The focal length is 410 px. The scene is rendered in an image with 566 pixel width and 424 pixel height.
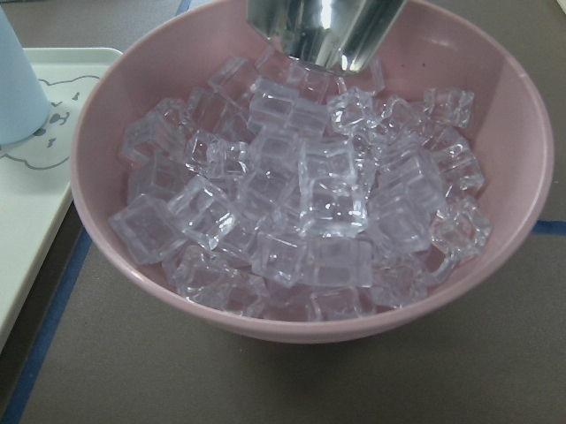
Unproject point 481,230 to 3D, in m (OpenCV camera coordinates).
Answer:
(0.082, 0.007, 0.171)

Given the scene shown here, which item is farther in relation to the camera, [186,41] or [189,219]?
[186,41]

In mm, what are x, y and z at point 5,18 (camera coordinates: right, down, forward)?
(-178, -126, 262)

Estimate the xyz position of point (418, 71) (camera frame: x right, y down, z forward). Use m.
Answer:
(0.076, -0.081, 0.233)

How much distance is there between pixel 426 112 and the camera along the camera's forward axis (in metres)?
0.23

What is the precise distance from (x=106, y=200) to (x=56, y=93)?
0.22 metres

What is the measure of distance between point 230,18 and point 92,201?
0.14m

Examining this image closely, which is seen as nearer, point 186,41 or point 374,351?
point 374,351

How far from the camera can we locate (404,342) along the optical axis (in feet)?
0.70

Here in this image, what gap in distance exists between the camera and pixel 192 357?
0.22m

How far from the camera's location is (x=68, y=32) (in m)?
0.40

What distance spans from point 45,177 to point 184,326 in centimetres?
16.0

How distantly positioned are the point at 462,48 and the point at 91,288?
24.3 cm

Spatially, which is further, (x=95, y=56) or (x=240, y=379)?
(x=95, y=56)

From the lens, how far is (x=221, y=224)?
0.18 meters

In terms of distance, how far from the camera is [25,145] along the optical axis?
0.31m

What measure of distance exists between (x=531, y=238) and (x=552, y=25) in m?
0.23

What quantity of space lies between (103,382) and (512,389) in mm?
204

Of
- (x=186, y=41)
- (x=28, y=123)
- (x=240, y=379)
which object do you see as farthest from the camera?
(x=28, y=123)

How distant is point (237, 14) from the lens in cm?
23.8

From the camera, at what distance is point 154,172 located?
195 mm

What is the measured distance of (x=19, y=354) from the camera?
0.22 m

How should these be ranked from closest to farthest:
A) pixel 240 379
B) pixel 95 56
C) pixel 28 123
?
pixel 240 379 < pixel 28 123 < pixel 95 56
